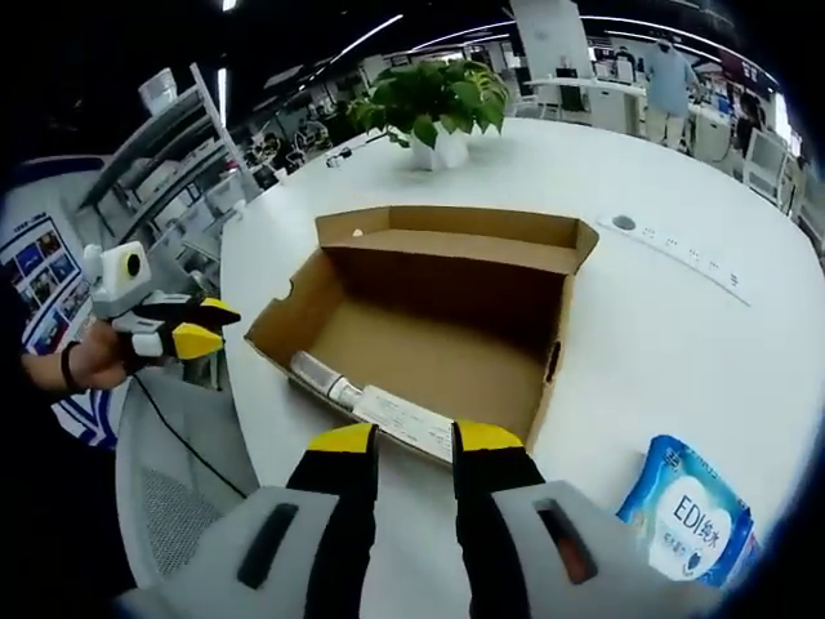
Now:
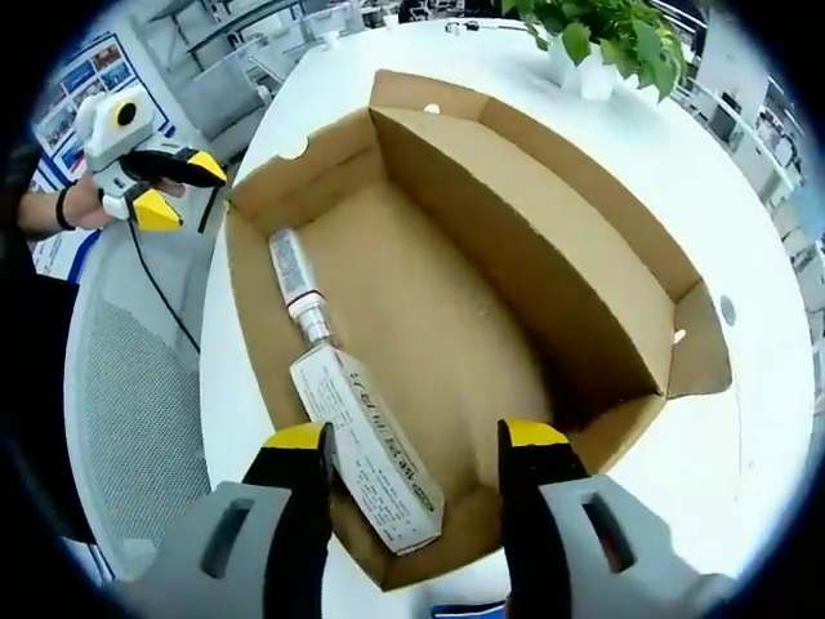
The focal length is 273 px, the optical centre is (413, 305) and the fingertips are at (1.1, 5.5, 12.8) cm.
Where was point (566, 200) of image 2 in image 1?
[478, 242]
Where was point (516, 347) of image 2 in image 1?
[487, 345]
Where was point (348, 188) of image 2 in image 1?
[329, 309]
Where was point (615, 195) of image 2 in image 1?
[501, 220]
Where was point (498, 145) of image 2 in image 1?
[411, 235]
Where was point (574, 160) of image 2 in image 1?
[469, 216]
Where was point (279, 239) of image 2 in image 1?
[297, 358]
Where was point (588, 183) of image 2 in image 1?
[486, 225]
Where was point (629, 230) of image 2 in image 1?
[522, 233]
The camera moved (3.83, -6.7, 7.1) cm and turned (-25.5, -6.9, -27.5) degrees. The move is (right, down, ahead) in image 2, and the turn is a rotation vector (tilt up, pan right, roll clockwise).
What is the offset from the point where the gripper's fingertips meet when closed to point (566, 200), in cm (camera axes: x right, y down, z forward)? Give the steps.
Same point in image 1: (478, 242)
Lens distortion: too large to triangulate
Depth: about 17.8 cm
Right of the camera: about 12.0 cm
Down from the camera: about -8.2 cm
Offset = (right, down, depth) - fingertips = (12.0, -8.2, 17.8) - (1.1, 5.5, 12.8) = (10.9, -13.7, 5.0) cm
Is that point where the fingertips would close? no
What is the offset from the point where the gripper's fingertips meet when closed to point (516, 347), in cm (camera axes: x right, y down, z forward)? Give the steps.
Same point in image 1: (487, 345)
Lens distortion: small
Without the rotation = (487, 345) rotated by (25.5, 6.9, 27.5) degrees = (525, 265)
Disparity in y = 265 - 347 = -82 px
Pixels from centre = 265 - 305 = -40 px
Depth = (focal length * move down - pixels from centre * move ahead) / disparity = (273 * (-6.7) - (-40) * 7.1) / (-82) = (-1829.1 - (-284)) / (-82) = -1545.1 / (-82) = 18.8 cm
Right of the camera: about 7.6 cm
Down from the camera: about 3.1 cm
Offset = (right, down, depth) - fingertips = (7.6, 3.1, 18.8) - (1.1, 5.5, 12.8) = (6.5, -2.4, 6.0) cm
Is that point where the fingertips would close? no
